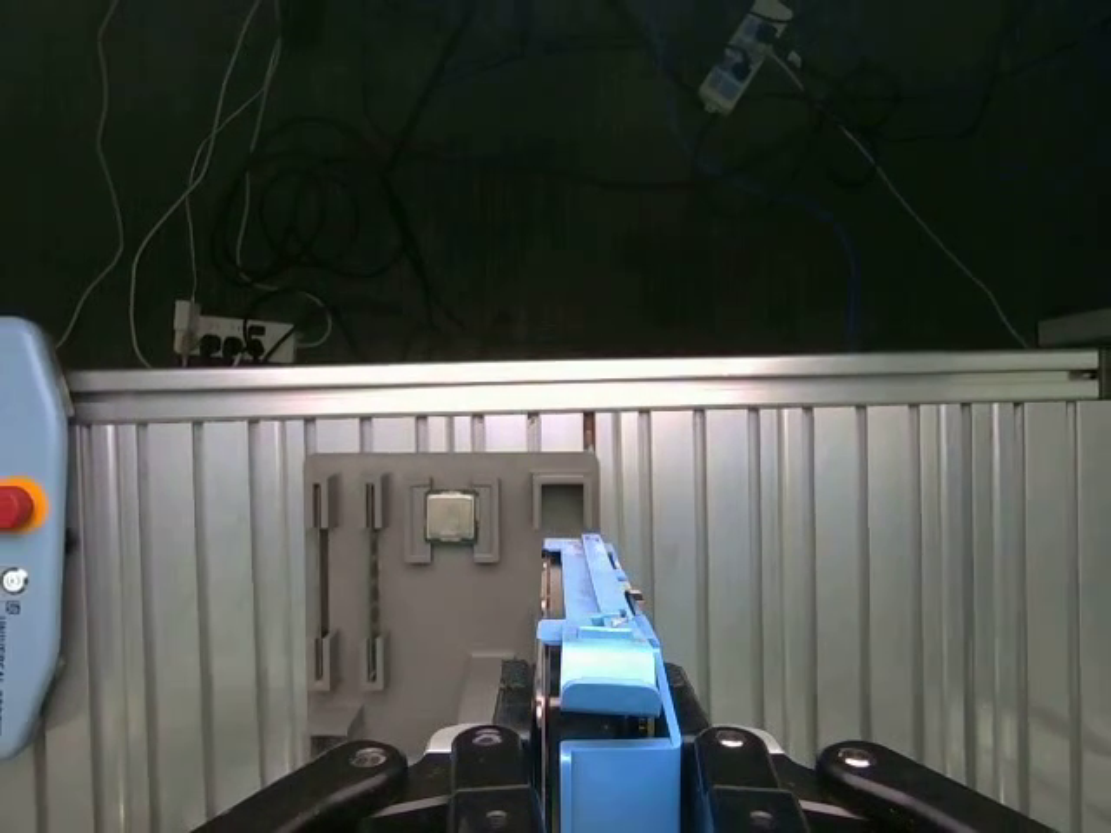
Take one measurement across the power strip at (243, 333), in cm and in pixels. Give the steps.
Physical span ≈ 21.6 cm
Edge pixels: (176, 333), (295, 333)
Apparent span = 295 − 176 = 119 px
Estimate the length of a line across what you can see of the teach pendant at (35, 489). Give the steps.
Physical span ≈ 27.8 cm
Edge pixels: (35, 325), (35, 733)
Apparent span = 733 − 325 = 408 px
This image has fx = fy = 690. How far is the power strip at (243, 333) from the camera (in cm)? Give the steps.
Distance = focal length × physical span / apparent span = 690 × 21.6 / 119 = 125.2 cm
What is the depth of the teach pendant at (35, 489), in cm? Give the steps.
Distance = focal length × physical span / apparent span = 690 × 27.8 / 408 = 47.0 cm
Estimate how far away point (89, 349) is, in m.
1.310
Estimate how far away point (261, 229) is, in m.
1.320
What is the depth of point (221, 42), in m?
1.313
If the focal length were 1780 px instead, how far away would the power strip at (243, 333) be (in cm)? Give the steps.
Distance = focal length × physical span / apparent span = 1780 × 21.6 / 119 = 323.1 cm
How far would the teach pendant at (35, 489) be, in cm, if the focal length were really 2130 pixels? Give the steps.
Distance = focal length × physical span / apparent span = 2130 × 27.8 / 408 = 145.1 cm
